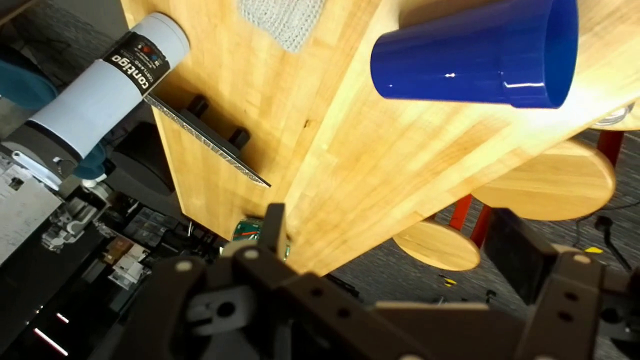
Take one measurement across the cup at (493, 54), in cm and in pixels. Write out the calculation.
Actual size ≈ 16.1 cm
Endpoints: (371, 54), (576, 54)
Size in the image = 576 - 371 = 205 px
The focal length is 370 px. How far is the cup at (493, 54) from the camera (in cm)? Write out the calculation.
Distance from the camera = focal length * actual size / size in the image = 370 * 16.1 / 205 = 29.1 cm
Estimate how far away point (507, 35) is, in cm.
24.8
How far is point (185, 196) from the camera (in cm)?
135.0
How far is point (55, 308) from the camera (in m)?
6.017
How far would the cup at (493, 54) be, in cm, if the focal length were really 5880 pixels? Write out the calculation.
Distance from the camera = focal length * actual size / size in the image = 5880 * 16.1 / 205 = 461.8 cm
